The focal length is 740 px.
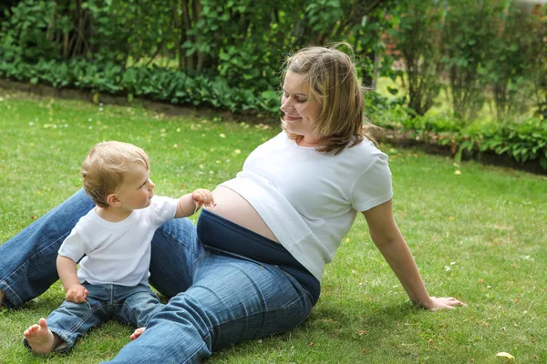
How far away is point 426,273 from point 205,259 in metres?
1.57

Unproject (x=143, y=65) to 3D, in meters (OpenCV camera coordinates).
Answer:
(-1.68, -1.50, 9.53)

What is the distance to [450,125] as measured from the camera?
792 cm

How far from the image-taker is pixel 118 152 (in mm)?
2682

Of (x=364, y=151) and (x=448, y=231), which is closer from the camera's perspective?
(x=364, y=151)

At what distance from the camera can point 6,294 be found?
2.92 metres

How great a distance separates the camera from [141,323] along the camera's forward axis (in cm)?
278

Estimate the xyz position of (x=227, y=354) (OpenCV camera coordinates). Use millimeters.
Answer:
(-166, 622, 2658)

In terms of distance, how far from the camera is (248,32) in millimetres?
9203

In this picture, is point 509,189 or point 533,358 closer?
point 533,358

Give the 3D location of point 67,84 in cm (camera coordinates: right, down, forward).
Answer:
(-257, -122, 918)

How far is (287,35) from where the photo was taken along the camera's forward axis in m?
8.94

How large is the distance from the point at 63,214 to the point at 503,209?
3.84 meters

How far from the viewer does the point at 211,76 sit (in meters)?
9.20

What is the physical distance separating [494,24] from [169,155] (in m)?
3.96

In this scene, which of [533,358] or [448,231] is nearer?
[533,358]

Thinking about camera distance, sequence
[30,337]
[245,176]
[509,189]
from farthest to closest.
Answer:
[509,189] > [245,176] > [30,337]

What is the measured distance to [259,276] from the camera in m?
2.71

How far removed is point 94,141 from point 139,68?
9.39 feet

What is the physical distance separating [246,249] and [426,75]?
20.5ft

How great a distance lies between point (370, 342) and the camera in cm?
295

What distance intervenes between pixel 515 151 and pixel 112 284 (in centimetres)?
547

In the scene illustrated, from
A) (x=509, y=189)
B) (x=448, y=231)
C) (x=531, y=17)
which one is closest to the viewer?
(x=448, y=231)
